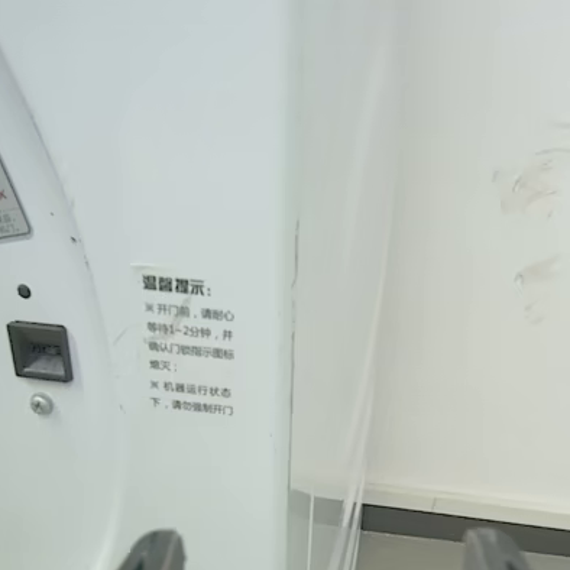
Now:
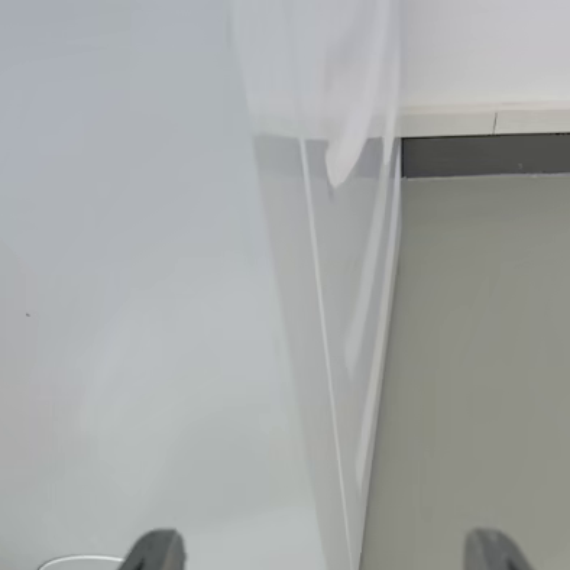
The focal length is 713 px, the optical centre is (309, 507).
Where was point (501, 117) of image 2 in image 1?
[441, 502]
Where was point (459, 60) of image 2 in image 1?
[412, 460]
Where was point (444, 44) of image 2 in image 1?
[402, 448]
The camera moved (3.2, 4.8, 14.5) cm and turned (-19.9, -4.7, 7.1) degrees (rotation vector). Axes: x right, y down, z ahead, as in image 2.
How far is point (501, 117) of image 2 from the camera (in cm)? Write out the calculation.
In image 1: (441, 502)
Lens distortion: small
Without the rotation = (441, 502) rotated by (19.9, 4.7, -7.1) degrees = (497, 219)
Disparity in y = 219 − 117 = 102 px
Pixels from centre = 219 − 507 = -288 px
Depth = (focal length × move down − pixels from centre × move ahead) ÷ disparity = (713 × 4.8 − (-288) × 14.5) ÷ 102 = (3422.4 − (-4176)) ÷ 102 = 7598.4 ÷ 102 = 74.5 cm
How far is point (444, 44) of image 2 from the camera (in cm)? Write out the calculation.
In image 1: (402, 448)
Lens distortion: too large to triangulate
Depth by eye ≈ 69.0 cm
